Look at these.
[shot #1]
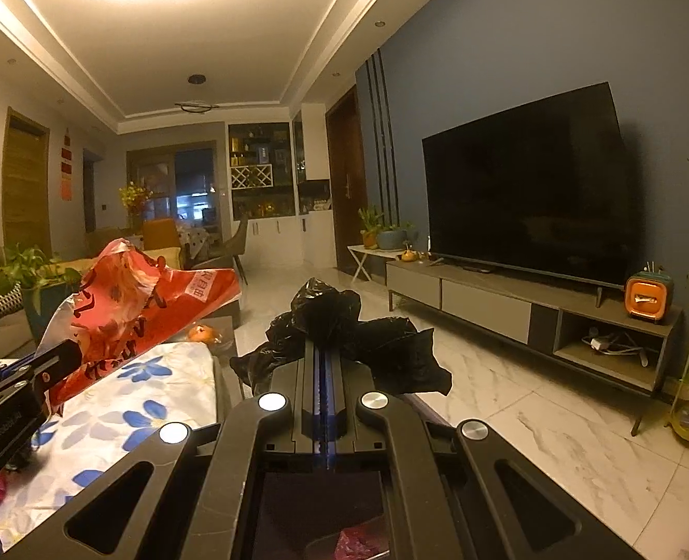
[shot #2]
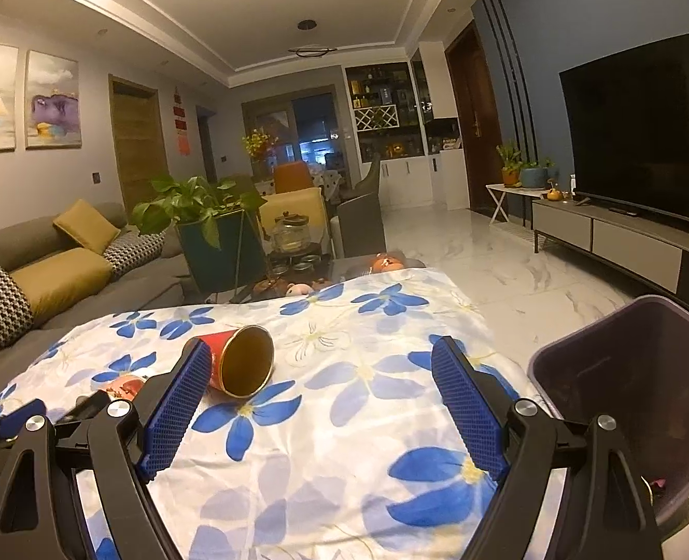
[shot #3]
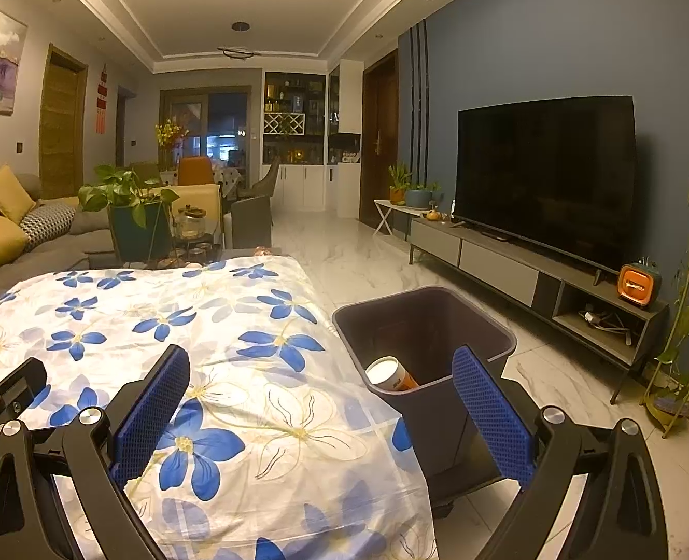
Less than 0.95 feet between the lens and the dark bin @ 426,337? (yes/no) No
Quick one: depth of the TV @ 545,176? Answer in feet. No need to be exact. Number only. 5
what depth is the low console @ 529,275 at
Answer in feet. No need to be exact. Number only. 5
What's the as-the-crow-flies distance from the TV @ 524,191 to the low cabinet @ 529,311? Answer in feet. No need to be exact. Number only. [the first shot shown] 2
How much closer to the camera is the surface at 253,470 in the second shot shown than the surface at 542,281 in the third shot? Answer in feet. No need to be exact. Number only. 4
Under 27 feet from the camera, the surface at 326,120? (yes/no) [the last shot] Yes
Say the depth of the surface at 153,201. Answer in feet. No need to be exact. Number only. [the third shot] 2
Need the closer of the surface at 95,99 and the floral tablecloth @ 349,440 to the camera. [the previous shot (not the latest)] floral tablecloth @ 349,440
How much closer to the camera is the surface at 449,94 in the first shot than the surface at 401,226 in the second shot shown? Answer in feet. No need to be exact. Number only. 6
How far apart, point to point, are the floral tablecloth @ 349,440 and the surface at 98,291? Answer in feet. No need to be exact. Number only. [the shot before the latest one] 6
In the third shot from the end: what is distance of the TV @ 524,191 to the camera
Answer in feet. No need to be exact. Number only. 4
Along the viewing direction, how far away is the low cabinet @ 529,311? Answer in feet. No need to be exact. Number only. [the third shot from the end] 4
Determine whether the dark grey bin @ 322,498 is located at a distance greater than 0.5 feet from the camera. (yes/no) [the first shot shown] Yes
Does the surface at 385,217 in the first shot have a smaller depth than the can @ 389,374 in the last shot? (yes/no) No
